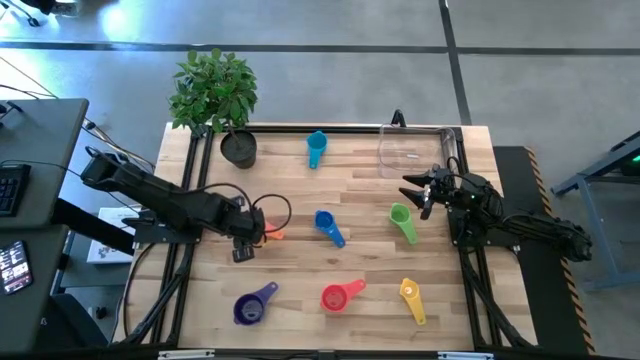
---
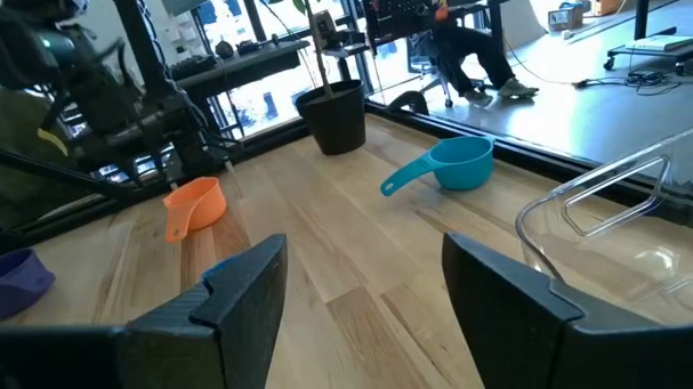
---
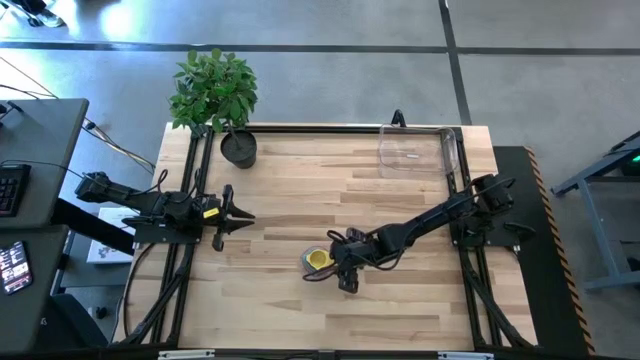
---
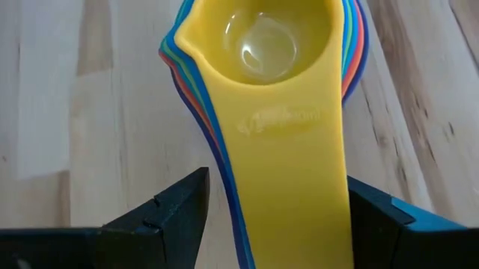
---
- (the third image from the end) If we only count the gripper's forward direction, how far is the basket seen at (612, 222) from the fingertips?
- 7.4 inches
